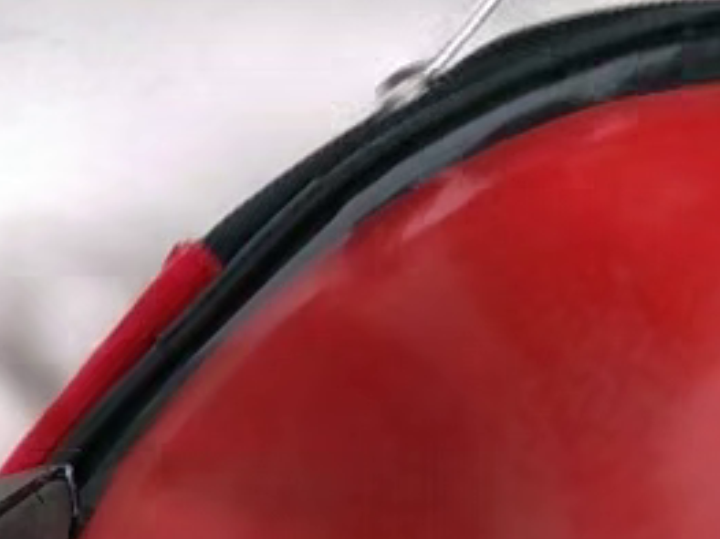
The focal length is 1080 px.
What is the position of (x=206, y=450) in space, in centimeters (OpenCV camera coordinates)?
(-1.4, 1.7, 10.0)

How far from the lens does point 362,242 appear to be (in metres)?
0.115

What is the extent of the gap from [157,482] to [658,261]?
5.8 centimetres

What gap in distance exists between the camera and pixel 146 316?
0.109m

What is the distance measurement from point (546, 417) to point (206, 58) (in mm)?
76

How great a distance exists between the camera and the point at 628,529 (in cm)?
10.1

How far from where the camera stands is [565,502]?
0.102 m

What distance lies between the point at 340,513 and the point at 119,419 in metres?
0.023

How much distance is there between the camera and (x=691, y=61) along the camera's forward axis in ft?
0.435

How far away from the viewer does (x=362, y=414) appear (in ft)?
0.340

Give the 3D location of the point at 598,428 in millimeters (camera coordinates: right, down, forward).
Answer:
(23, 16, 107)

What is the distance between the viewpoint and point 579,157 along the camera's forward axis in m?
0.124

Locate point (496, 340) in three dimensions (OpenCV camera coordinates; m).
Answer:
(0.014, 0.007, 0.110)

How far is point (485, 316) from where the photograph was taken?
0.111 metres

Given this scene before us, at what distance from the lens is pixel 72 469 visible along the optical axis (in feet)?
0.316
